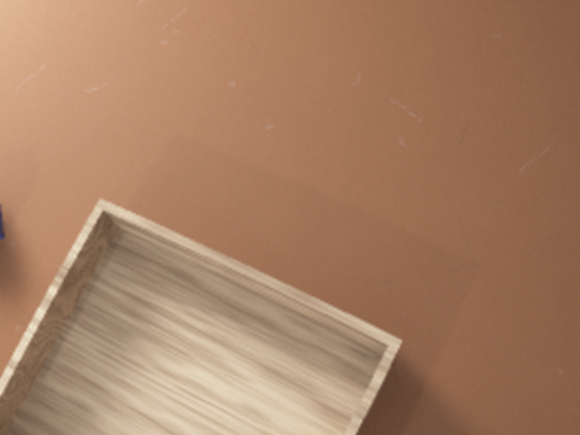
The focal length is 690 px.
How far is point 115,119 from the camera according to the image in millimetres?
490

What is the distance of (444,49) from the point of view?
49.1 centimetres

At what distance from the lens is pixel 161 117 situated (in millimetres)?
487

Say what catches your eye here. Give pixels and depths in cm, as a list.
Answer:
- tray (183, 405): 40.9 cm

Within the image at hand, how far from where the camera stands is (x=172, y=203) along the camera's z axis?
0.462 m

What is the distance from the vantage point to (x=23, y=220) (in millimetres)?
467

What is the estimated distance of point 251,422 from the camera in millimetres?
403

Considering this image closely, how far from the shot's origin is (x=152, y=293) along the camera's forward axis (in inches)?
17.20
